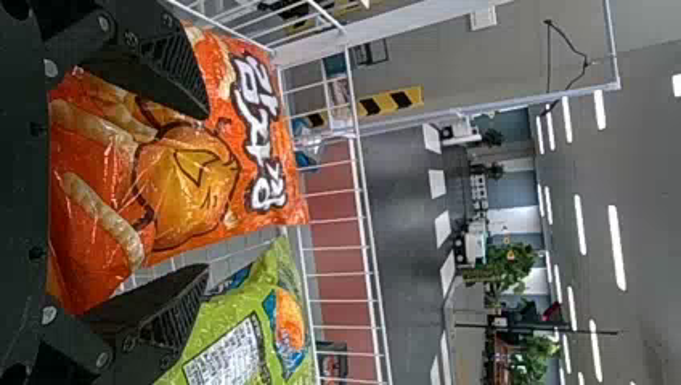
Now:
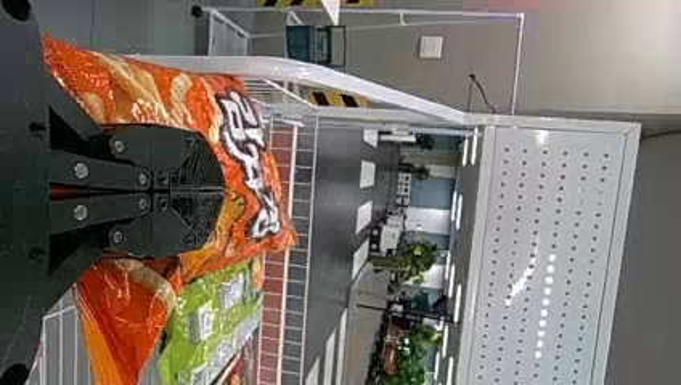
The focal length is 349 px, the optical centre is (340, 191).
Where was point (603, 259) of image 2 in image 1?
out of view
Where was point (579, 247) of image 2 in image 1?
out of view
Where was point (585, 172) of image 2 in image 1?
out of view
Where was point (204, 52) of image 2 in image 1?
hidden
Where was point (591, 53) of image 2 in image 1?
out of view
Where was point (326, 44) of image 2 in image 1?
hidden
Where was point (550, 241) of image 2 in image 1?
out of view
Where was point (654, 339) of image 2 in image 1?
out of view
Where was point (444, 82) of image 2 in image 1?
[508, 50]
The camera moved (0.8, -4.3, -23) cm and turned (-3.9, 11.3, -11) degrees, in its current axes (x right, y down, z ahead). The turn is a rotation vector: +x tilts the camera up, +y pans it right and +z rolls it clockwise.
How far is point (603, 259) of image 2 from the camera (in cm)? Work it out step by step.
In image 1: out of view, so can't triangulate
Depth by eye ≈ 48.4 cm
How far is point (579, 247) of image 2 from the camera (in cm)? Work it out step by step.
In image 1: out of view, so can't triangulate
Depth by eye ≈ 48.8 cm
